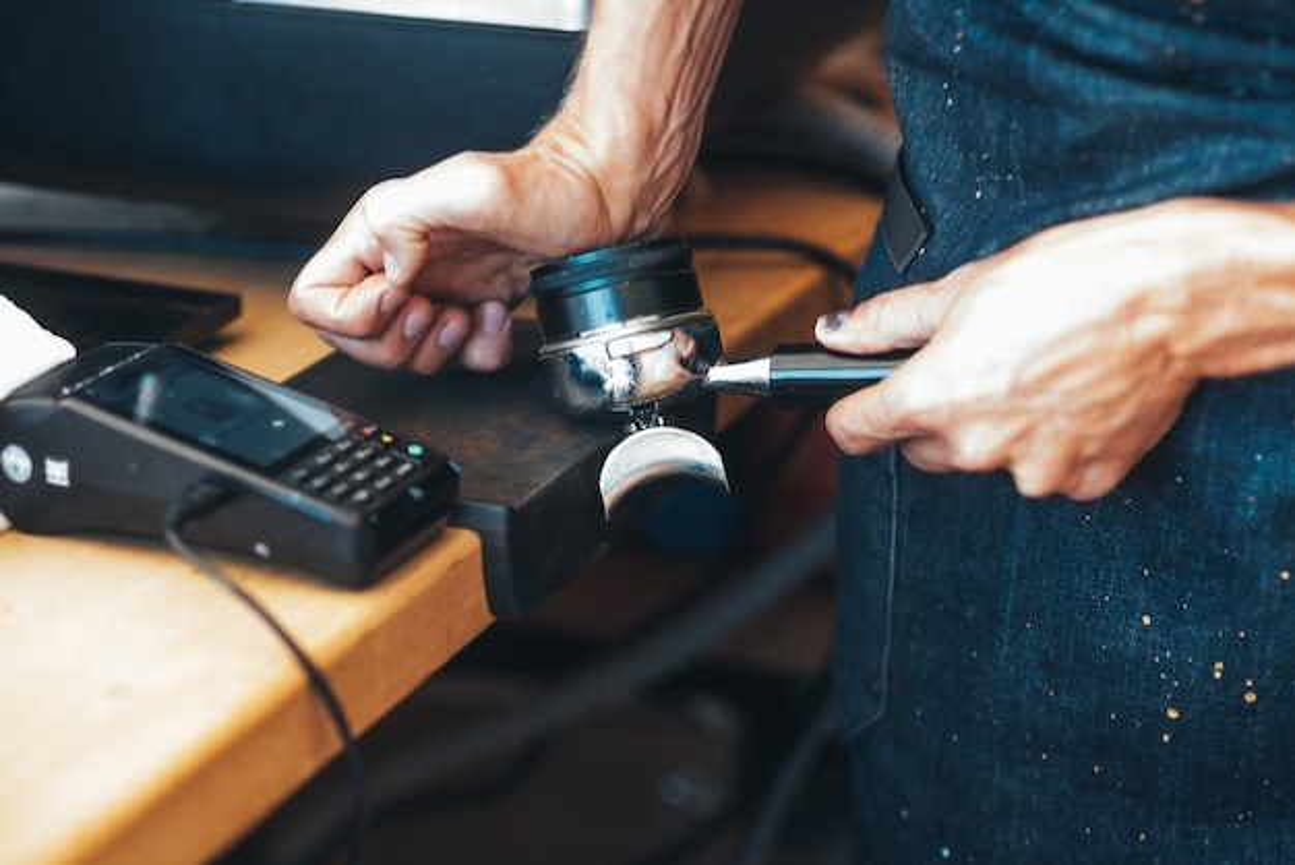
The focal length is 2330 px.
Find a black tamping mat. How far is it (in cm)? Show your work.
Pixel: (507, 466)
Edge pixels: (325, 359), (619, 537)
Apparent span = sqrt((619 - 325)^2 + (537 - 359)^2) = 344 px
Physical span ≈ 15.0 cm
Depth = focal length * physical span / apparent span = 2330 * 15.0 / 344 = 101.6 cm
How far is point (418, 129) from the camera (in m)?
1.159
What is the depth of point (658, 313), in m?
1.016
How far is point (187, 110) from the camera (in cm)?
118.6
